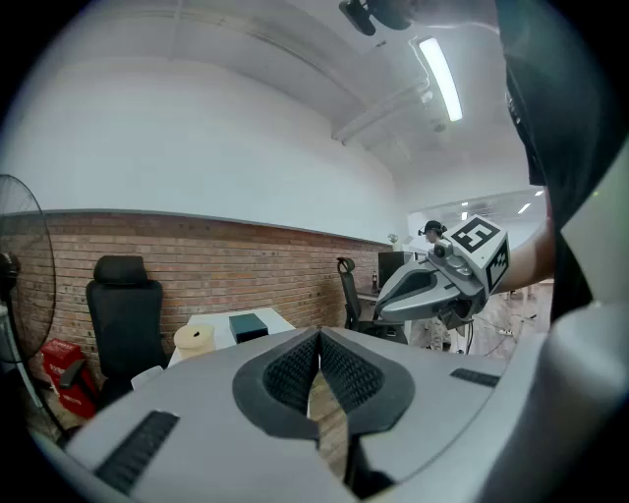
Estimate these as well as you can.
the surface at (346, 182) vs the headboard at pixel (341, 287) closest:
Not visible.
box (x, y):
(248, 325)
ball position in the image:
No ball in view.
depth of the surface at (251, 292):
45 inches.
